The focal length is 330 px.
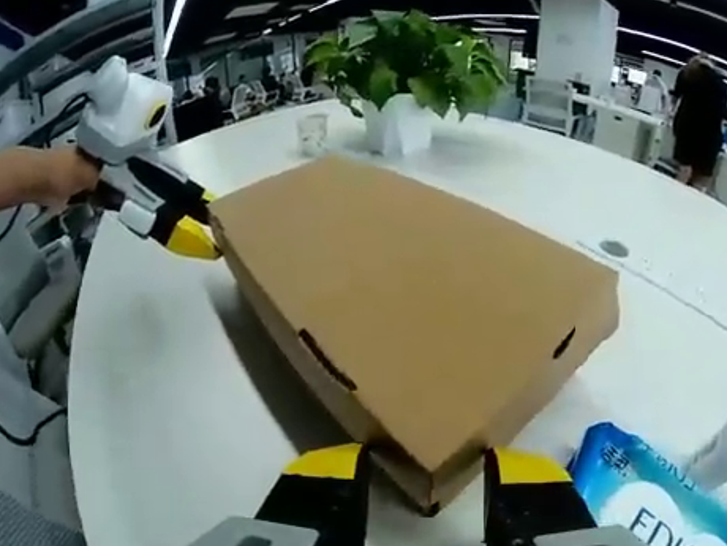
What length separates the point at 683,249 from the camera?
12.30 inches

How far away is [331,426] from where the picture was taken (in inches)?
7.80

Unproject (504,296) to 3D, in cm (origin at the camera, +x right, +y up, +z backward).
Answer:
(6.3, -1.0, -13.9)

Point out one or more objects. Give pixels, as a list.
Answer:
- blue wipes pack (688, 542)

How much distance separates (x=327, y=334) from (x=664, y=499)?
190mm

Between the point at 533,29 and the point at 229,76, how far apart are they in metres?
5.382

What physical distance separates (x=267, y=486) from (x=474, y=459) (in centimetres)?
13.5

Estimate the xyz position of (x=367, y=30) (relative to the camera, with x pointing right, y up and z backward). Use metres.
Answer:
(-0.014, 0.394, -0.443)

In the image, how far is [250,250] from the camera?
7.88 inches

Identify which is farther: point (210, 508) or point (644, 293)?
point (644, 293)

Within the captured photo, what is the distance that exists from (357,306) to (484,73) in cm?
56.3

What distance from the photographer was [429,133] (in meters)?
0.635

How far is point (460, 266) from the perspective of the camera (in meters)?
0.160

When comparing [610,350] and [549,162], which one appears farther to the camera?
[549,162]

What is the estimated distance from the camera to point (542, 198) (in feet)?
1.462

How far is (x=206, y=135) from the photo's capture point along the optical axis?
4.298 ft

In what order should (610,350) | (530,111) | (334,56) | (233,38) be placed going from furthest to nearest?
(233,38)
(530,111)
(334,56)
(610,350)

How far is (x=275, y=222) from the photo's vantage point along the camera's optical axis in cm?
22.8
